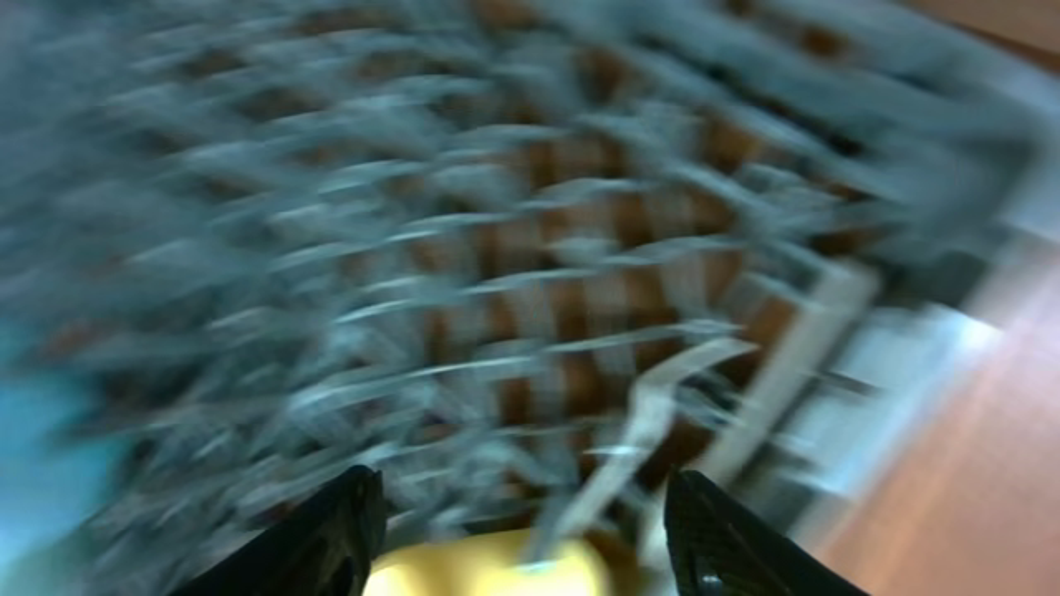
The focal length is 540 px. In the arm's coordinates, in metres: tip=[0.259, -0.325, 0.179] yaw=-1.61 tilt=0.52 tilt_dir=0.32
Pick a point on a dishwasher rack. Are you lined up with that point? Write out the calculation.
Dishwasher rack: pixel (496, 249)
Spot straight below the gripper: (597, 387)
Gap right in the picture ≈ -0.053 m
Gap up in the picture ≈ 0.071 m
Picture right, in the arm's axes = (cos(yaw), sin(yaw)) = (cos(-1.61), sin(-1.61)) = (-0.039, -0.999)
Picture up, in the arm's axes = (-sin(yaw), cos(yaw)) = (0.999, -0.039)
Move = gap right × picture right + gap up × picture up = -0.053 × (-0.039, -0.999) + 0.071 × (0.999, -0.039) = (0.073, 0.050) m
Target = tip + move = (0.259, -0.325) + (0.073, 0.050) = (0.332, -0.275) m
Distance to move = √(0.073² + 0.050²) = 0.088 m
Lined up (within 0.02 m)? 0.088 ≥ 0.02, so no
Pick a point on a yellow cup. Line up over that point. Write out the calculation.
Yellow cup: pixel (481, 570)
Spot straight below the gripper: (597, 387)
Gap right in the picture ≈ -0.037 m
Gap up in the picture ≈ -0.059 m
Picture right, in the arm's axes = (cos(yaw), sin(yaw)) = (cos(-1.61), sin(-1.61)) = (-0.039, -0.999)
Picture up, in the arm's axes = (-sin(yaw), cos(yaw)) = (0.999, -0.039)
Move = gap right × picture right + gap up × picture up = -0.037 × (-0.039, -0.999) + (-0.059) × (0.999, -0.039) = (-0.057, 0.039) m
Target = tip + move = (0.259, -0.325) + (-0.057, 0.039) = (0.202, -0.286) m
Distance to move = √((-0.057)² + 0.039²) = 0.069 m
Lined up to begin with (within 0.02 m)? 0.069 ≥ 0.02, so no
